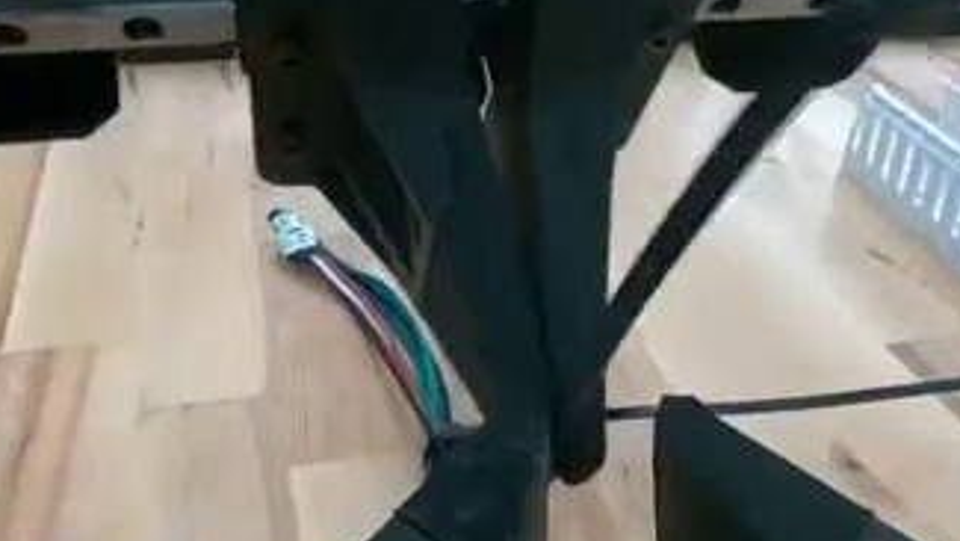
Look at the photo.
Compared with the jaws, is the small labelled plug at (296, 232) on the left or the right? Left.
Estimate how far from the lens the small labelled plug at (296, 232) is. Roughly 38.9 centimeters.
